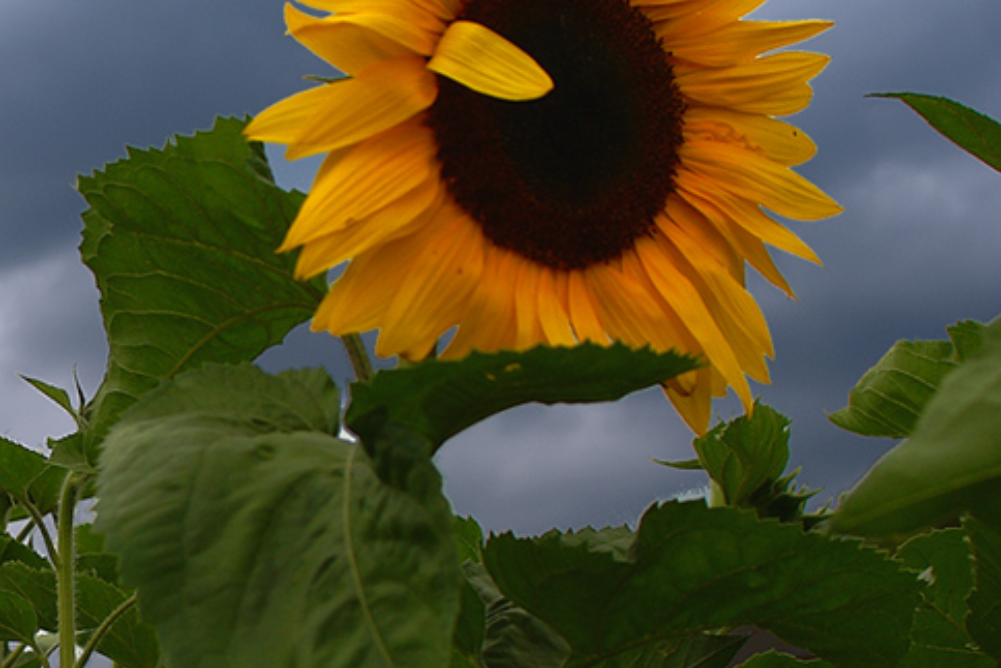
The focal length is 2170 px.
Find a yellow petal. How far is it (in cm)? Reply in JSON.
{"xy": [348, 108], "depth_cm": 77.9}
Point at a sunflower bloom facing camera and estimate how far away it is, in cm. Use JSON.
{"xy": [547, 100], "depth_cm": 82.9}
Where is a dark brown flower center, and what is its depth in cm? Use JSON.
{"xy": [575, 127], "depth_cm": 83.5}
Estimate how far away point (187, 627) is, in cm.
66.9
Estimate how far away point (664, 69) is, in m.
0.859
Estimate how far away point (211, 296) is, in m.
0.839
